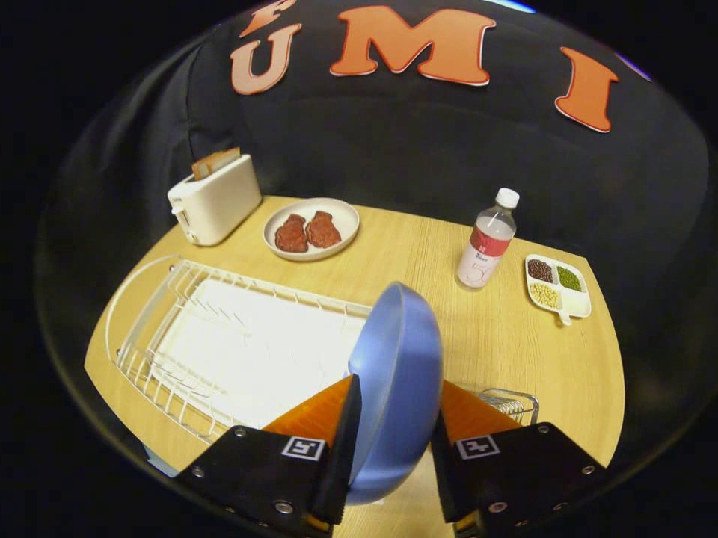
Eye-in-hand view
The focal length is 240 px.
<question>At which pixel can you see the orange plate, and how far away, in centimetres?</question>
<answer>not visible</answer>
<question>At which pixel can you see a blue plate, and how far away, in centimetres?</question>
<answer>(399, 373), 8.6 cm</answer>
<question>Where in the image do you see the wooden table, and how far from the camera (in centimetres)?</question>
<answer>(428, 254), 43.5 cm</answer>
